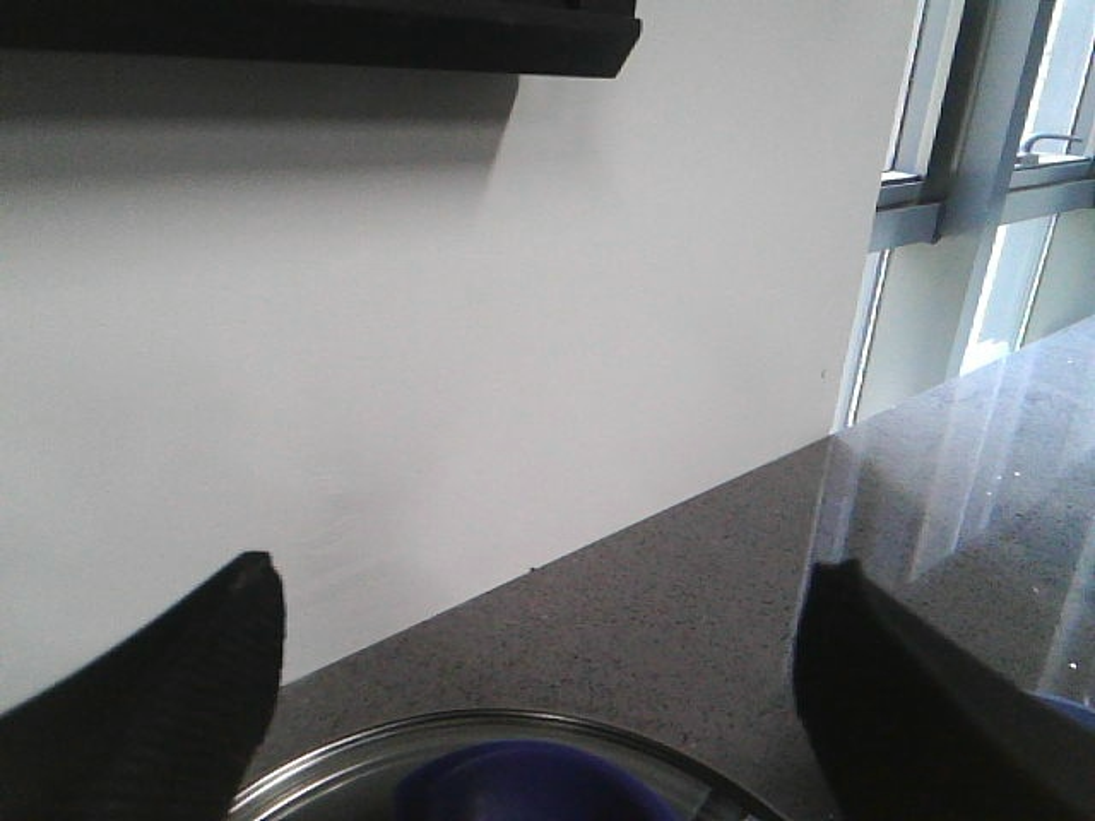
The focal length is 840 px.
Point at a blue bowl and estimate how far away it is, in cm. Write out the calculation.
Location: (497, 779)
Edges: (402, 780), (639, 780)
Size in the image = 639 - 402 = 237 px
Actual size ≈ 4.8 cm
Distance from the camera = focal length * actual size / size in the image = 840 * 4.8 / 237 = 17.0 cm
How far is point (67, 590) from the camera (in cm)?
34.3
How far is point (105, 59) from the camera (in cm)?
28.9
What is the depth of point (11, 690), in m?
0.34
